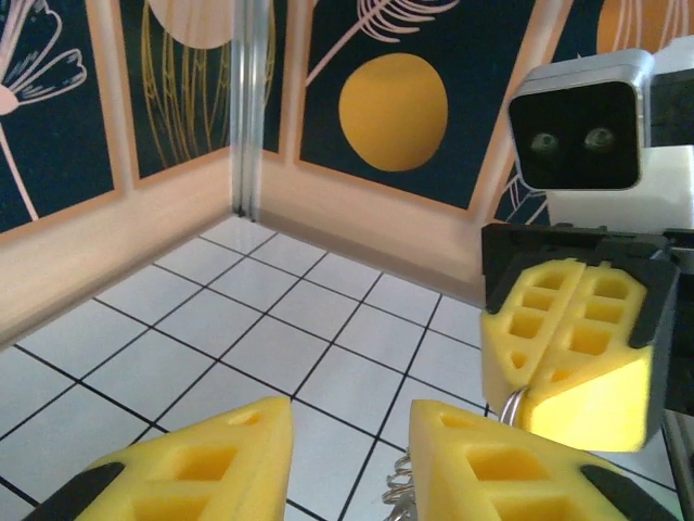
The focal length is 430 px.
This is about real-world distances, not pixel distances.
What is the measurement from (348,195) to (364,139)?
0.10 m

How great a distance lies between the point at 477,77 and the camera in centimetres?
59.9

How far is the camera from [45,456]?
37.6cm

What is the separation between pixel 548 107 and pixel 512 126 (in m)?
0.01

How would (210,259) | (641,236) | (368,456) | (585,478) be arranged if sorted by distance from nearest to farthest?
(585,478), (641,236), (368,456), (210,259)

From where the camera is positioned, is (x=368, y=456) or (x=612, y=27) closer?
(x=368, y=456)

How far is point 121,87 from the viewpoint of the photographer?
0.53 m

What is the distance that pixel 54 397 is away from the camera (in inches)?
16.70

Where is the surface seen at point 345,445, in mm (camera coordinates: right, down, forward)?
(0, 183, 430)

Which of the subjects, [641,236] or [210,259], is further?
[210,259]

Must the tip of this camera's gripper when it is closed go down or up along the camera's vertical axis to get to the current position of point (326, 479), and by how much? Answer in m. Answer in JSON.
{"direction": "down", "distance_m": 0.167}

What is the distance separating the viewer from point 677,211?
159mm

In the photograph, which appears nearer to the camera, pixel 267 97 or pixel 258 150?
pixel 267 97

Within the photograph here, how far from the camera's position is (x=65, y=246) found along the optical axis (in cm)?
52.5

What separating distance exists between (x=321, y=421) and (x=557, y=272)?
353mm

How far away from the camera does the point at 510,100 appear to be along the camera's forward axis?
15.4 centimetres

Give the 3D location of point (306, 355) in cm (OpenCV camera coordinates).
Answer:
(-4.7, 11.3, 52.5)

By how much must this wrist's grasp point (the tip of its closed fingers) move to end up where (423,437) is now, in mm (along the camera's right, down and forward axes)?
(13, -2, -14)

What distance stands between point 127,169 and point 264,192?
29.3 centimetres

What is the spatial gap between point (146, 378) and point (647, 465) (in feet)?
1.82

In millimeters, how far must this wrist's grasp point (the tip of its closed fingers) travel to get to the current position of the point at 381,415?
397

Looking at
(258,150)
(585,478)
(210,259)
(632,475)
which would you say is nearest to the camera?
(585,478)

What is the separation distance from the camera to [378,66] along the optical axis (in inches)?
25.40

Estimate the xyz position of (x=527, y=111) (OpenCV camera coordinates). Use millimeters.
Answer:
(65, -54, 152)

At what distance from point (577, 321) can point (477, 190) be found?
1.874 ft

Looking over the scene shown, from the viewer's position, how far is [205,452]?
7.2 cm

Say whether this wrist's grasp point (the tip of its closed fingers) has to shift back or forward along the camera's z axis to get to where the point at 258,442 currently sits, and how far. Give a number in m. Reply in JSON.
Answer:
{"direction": "back", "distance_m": 0.023}
